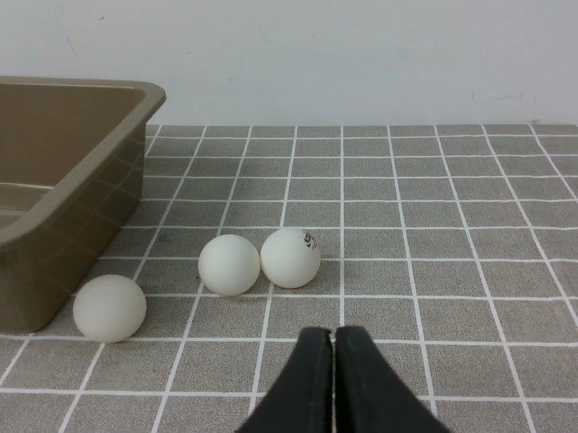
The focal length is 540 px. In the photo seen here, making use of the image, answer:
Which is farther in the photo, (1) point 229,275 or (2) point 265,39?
(2) point 265,39

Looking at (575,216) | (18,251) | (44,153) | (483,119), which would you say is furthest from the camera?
(483,119)

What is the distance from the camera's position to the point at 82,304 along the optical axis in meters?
0.33

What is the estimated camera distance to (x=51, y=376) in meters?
0.33

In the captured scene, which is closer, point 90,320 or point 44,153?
point 90,320

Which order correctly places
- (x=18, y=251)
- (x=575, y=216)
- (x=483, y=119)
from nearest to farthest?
(x=18, y=251) → (x=575, y=216) → (x=483, y=119)

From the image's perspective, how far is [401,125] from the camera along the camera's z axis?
584 mm

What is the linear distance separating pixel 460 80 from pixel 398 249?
0.783 ft

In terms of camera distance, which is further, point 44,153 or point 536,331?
point 44,153

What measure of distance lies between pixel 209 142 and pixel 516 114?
0.33 m

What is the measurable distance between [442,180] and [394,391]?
42.5cm

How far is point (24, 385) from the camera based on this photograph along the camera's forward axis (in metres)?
0.32

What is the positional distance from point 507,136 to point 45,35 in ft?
1.56

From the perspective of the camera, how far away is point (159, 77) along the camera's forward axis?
22.81 inches

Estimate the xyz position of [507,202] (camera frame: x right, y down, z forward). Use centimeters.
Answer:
(18.5, -1.2, 45.5)

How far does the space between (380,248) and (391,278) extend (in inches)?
1.40

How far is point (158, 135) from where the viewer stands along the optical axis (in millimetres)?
588

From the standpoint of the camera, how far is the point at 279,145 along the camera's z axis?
0.56 meters

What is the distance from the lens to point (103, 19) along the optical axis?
0.55m

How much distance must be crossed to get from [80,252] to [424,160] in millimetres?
315

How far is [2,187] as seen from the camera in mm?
506

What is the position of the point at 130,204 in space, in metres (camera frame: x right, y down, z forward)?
(-0.128, -0.009, 0.450)

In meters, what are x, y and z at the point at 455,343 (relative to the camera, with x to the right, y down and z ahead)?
(0.102, 0.078, 0.330)
